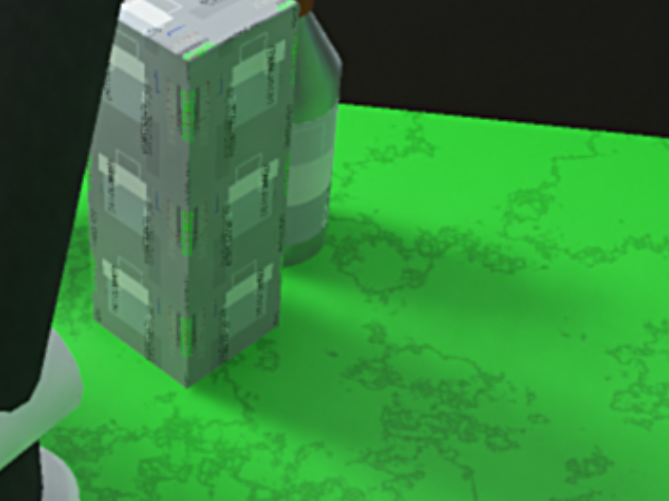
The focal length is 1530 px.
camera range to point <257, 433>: 73 cm
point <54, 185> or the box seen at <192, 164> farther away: the box seen at <192, 164>
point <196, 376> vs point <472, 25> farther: point <472, 25>
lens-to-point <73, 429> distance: 72 cm
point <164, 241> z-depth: 70 cm
